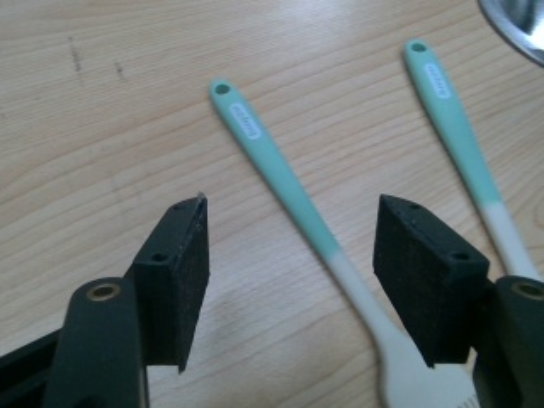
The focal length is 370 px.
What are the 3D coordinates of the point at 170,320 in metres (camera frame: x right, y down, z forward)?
(-0.020, 0.023, 0.071)

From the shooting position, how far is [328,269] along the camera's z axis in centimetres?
15.6

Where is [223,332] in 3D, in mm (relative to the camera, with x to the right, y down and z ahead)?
(-19, 50, 143)

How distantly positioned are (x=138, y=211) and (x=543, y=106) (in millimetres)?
215

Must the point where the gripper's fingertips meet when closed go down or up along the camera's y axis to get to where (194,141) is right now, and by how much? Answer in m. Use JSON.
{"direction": "up", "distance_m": 0.033}

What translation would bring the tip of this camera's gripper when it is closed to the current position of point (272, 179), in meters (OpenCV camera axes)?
(-0.005, -0.013, 0.055)

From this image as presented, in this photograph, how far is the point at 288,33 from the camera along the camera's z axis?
21.9 cm

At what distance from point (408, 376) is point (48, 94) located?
216mm

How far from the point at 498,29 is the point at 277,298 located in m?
0.209

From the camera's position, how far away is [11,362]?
0.193 feet

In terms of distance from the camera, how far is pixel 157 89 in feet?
0.643

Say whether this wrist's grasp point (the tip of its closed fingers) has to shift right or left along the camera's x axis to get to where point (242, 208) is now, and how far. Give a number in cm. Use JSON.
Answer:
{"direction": "left", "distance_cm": 1.8}

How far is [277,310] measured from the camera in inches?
5.81

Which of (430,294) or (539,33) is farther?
(539,33)

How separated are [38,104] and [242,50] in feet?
0.376

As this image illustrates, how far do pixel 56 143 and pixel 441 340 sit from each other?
0.184 metres

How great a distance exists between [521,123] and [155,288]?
20.5cm

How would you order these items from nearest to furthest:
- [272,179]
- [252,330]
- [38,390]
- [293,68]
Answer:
[38,390], [252,330], [272,179], [293,68]

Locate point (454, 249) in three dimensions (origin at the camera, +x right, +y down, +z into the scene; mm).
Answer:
(37, 9, 76)

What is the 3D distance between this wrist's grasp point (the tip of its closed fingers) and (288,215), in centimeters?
5.4

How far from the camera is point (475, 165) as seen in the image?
0.575 feet

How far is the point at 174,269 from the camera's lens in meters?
0.070

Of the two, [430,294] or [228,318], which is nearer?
[430,294]

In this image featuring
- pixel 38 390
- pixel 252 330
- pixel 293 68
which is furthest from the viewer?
pixel 293 68

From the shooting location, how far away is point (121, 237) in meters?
0.158

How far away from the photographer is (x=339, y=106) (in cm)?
19.6

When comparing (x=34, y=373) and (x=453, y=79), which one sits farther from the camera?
(x=453, y=79)
